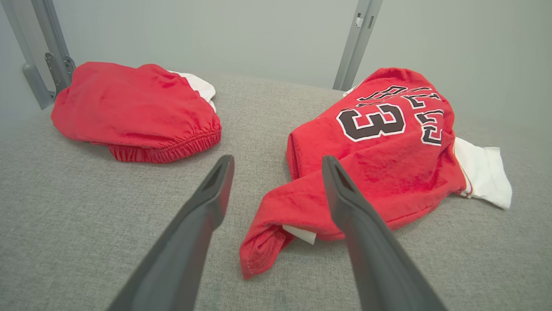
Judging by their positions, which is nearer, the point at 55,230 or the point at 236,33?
the point at 55,230

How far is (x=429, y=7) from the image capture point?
631 mm

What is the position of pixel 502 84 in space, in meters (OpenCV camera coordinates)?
(0.805, -0.251, 0.754)

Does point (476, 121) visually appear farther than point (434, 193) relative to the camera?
Yes

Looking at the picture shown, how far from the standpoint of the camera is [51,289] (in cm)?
13.7

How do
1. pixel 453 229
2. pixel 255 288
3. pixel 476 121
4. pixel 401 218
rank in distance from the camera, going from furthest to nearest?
pixel 476 121 → pixel 453 229 → pixel 401 218 → pixel 255 288

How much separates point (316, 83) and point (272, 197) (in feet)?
2.239

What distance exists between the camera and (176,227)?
68 mm

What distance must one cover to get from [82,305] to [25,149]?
193 mm

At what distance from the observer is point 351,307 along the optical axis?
0.161 m

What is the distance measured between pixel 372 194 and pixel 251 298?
13.8 centimetres

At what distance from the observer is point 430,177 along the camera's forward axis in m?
0.236

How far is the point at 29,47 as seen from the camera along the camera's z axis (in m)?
0.595

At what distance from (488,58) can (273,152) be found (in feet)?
2.940

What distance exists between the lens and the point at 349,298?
6.47 inches

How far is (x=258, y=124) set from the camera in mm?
298

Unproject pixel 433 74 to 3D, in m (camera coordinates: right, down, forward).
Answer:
(0.540, -0.278, 0.749)

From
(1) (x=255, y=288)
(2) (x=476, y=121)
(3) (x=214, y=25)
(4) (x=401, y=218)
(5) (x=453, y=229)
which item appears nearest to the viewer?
(1) (x=255, y=288)

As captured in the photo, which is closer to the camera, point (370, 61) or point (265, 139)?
point (265, 139)

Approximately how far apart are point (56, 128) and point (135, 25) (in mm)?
620

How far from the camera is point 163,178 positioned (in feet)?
0.687

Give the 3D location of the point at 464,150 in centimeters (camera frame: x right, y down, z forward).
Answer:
(26.4, -0.7, 30.7)

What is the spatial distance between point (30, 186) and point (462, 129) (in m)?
0.598
